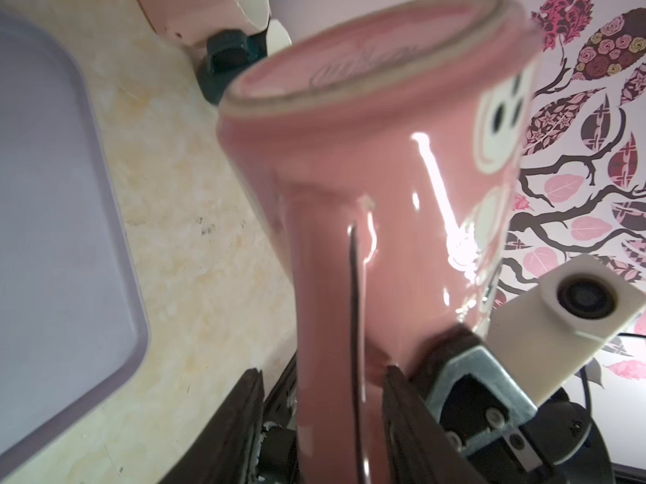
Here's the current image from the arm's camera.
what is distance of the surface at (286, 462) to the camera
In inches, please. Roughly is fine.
Roughly 4 in from the viewpoint.
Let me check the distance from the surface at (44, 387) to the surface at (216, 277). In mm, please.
193 mm or so.
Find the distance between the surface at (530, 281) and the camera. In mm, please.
The surface at (530, 281) sits about 563 mm away.
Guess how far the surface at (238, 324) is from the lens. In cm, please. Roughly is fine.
42 cm, roughly.
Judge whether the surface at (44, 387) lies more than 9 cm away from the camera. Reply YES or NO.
YES
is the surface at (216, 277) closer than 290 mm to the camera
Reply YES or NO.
NO
